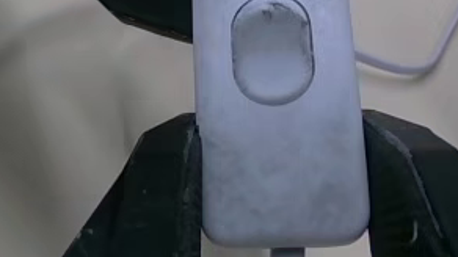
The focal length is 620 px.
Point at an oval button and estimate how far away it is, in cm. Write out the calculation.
Position in the image: (272, 27)
Opposite edges: (232, 49), (311, 49)
Apparent size = 311 − 232 = 79 px
Physical size ≈ 1.2 cm
Distance = focal length × physical size / apparent size = 620 × 1.2 / 79 = 9.4 cm
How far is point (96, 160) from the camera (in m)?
0.21
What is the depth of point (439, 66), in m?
0.30
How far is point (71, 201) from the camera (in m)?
0.20
